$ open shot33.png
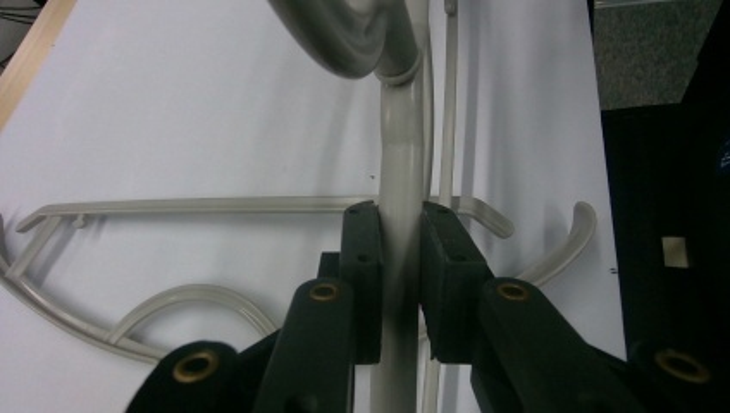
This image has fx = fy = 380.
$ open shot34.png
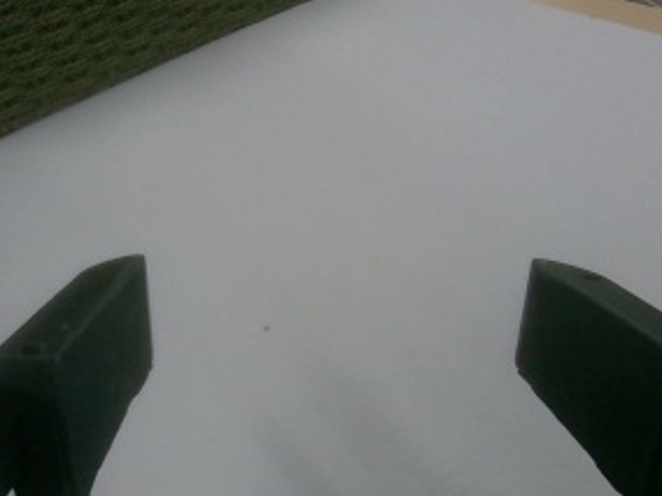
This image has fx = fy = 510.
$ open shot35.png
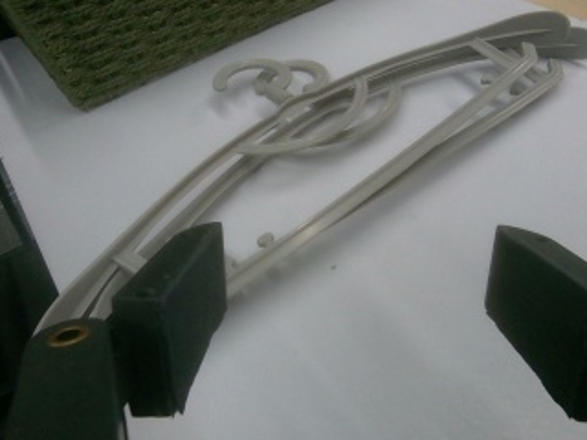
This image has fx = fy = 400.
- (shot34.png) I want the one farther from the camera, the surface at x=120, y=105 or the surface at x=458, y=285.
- the surface at x=120, y=105
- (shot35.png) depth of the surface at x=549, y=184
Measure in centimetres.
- 25.4 cm
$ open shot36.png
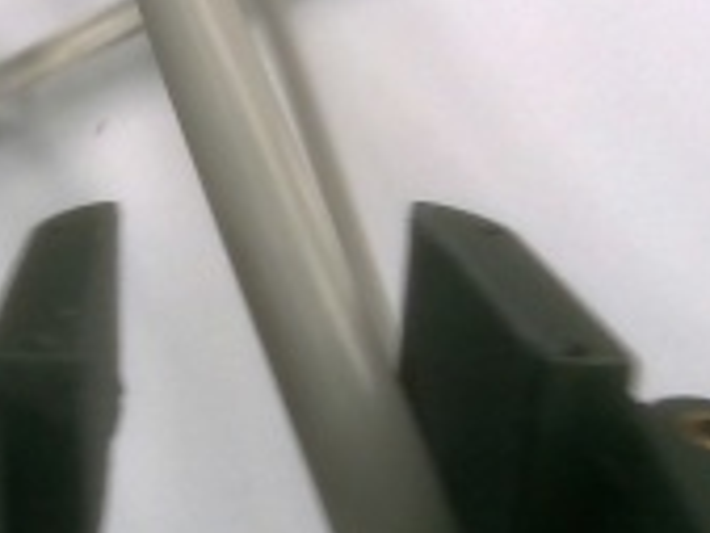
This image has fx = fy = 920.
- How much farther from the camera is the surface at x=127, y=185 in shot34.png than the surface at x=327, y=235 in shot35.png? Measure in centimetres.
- 5.1 cm
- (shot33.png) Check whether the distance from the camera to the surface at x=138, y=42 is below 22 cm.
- no
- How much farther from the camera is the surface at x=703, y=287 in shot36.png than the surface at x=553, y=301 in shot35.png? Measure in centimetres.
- 21.5 cm
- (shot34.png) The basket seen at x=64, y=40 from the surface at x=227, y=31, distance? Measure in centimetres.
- 13.9 cm
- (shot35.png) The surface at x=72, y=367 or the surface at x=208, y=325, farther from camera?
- the surface at x=208, y=325
